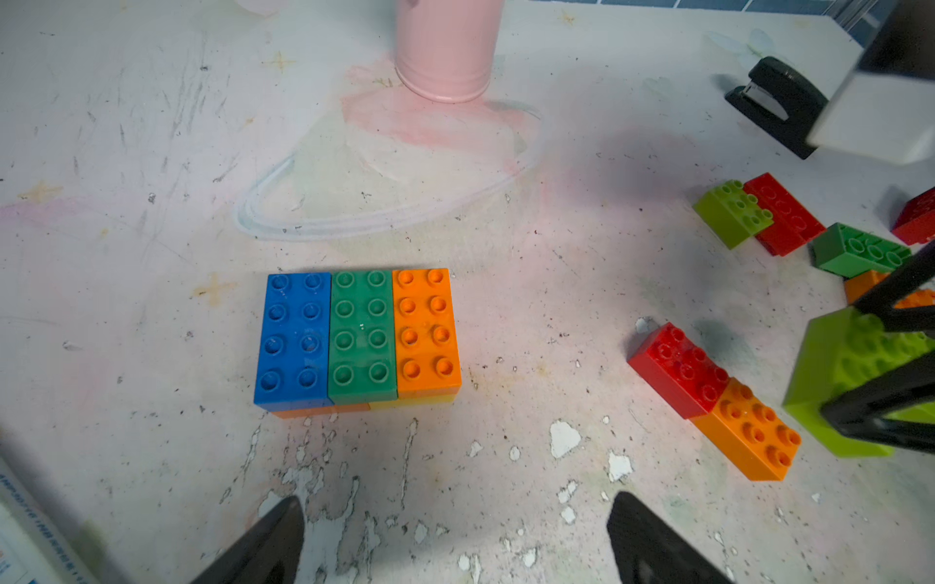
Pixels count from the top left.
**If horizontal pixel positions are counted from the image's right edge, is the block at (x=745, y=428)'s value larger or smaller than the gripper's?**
Smaller.

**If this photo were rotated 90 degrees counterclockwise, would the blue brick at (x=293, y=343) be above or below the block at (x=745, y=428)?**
Below.

